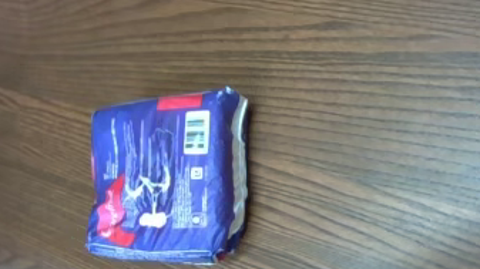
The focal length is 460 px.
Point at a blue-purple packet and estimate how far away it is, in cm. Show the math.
Location: (168, 141)
Edge pixels: (167, 97), (167, 261)
Size in the image = 261 - 97 = 164 px
Real size: about 12.3 cm
Distance = focal length * real size / size in the image = 460 * 12.3 / 164 = 34.5 cm
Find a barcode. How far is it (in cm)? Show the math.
Location: (200, 115)
Edge pixels: (196, 111), (196, 154)
Size in the image = 154 - 111 = 43 px
Real size: about 3.2 cm
Distance = focal length * real size / size in the image = 460 * 3.2 / 43 = 34.2 cm
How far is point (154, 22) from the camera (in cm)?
43.4
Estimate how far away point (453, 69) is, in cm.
33.5
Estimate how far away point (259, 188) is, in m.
0.38
